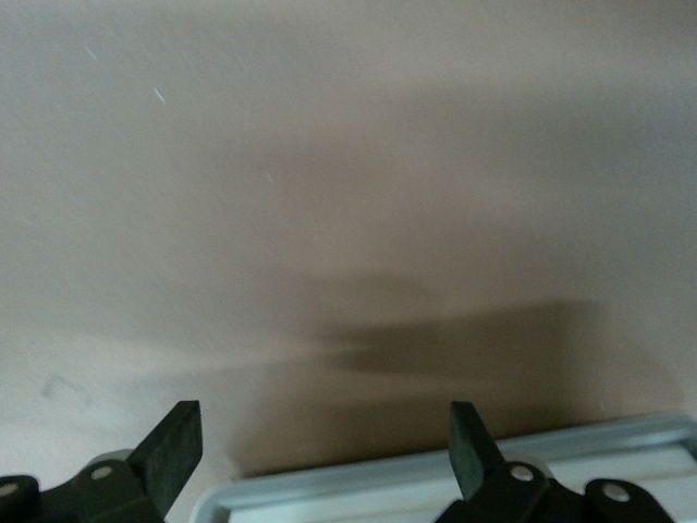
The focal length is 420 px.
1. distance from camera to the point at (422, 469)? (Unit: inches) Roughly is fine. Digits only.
9
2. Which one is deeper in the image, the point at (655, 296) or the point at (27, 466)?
point at (27, 466)
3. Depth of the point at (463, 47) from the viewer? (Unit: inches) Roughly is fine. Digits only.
6
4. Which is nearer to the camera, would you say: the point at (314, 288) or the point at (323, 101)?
point at (323, 101)
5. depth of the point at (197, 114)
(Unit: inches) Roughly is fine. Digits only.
6
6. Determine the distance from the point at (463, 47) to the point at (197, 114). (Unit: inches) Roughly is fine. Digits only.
4
